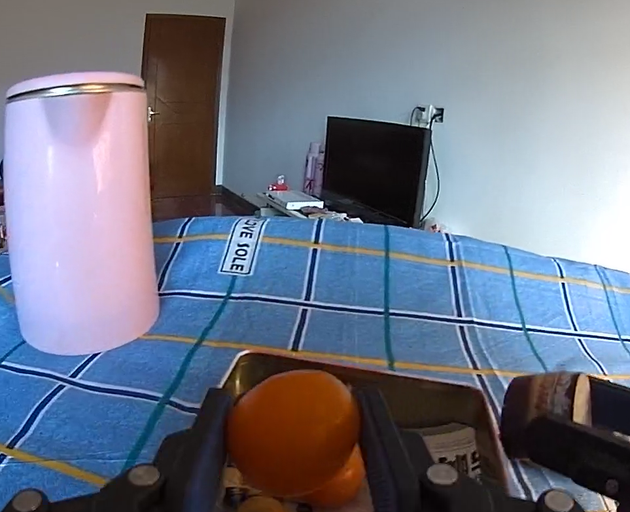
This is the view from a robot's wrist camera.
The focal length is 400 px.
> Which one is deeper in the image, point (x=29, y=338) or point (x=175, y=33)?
Point (x=175, y=33), it's more distant.
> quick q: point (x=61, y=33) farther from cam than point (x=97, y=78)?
yep
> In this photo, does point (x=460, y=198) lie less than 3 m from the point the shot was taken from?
yep
